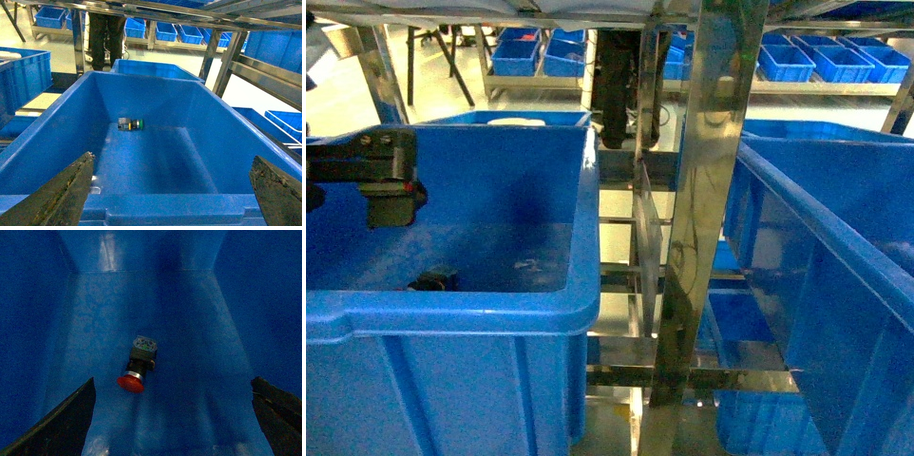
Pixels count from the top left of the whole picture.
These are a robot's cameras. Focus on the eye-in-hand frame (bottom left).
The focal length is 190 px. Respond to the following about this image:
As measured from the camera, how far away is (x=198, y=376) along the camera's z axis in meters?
0.28

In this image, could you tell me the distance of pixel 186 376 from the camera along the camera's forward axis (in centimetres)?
28.4

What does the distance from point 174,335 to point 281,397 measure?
0.827 feet

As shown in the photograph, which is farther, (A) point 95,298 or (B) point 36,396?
(A) point 95,298

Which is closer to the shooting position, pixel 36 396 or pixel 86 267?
pixel 36 396

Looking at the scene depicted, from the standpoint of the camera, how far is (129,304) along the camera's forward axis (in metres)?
0.36

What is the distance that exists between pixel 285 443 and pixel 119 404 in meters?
0.21

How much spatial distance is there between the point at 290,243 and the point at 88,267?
13.50 inches

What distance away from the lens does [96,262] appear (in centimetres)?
38.5

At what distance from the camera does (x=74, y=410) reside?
0.261 feet

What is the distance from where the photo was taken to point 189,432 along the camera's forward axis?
23.7cm

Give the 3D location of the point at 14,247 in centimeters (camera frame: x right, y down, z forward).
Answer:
(-17.1, -12.0, 23.0)

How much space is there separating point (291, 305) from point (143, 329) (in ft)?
0.69

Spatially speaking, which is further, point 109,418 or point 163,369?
point 163,369

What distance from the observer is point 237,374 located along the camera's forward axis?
287 mm

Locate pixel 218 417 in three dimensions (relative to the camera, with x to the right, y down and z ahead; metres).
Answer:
(0.082, 0.091, 0.246)

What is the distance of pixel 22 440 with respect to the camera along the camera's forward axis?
0.07 m
